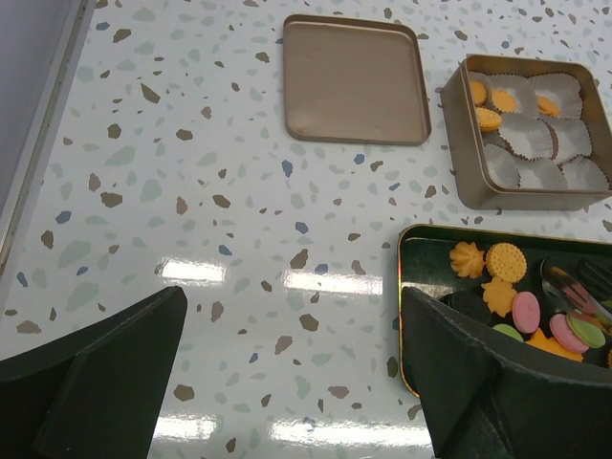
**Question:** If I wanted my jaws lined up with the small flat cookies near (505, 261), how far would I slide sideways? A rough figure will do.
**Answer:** 23 cm to the right

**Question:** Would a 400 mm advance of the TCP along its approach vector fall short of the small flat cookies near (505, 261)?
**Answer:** No

